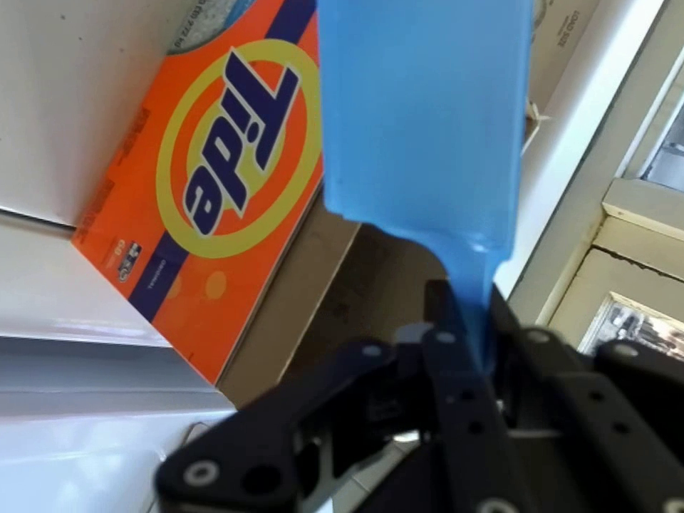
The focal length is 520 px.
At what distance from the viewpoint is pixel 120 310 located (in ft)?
1.42

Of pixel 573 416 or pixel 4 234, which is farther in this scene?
pixel 4 234

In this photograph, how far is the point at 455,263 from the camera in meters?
0.15

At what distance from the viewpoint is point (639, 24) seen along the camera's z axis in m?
0.50

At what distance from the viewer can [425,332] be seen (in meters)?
0.13

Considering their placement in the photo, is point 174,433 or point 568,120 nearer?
point 568,120

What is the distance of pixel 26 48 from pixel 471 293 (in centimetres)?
30.4

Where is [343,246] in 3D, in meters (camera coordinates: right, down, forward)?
(0.001, -0.005, 0.244)

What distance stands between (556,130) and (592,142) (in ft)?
0.76

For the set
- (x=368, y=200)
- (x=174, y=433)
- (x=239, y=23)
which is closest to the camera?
(x=368, y=200)

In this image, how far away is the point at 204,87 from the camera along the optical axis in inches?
13.17

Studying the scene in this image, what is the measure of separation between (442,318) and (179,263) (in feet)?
0.69

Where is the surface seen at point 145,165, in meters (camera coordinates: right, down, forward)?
(-0.130, -0.060, 0.352)

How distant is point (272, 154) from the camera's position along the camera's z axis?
288 mm

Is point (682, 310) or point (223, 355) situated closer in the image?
point (223, 355)

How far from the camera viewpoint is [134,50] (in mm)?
352

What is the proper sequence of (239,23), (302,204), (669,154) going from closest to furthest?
(302,204), (239,23), (669,154)

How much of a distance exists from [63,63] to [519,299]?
1.892ft

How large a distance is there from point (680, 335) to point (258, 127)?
598 mm

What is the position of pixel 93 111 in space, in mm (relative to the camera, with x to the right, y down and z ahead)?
(-163, -96, 353)

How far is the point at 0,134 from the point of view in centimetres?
32.3

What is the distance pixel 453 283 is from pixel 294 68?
0.629 ft

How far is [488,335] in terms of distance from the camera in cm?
14.3
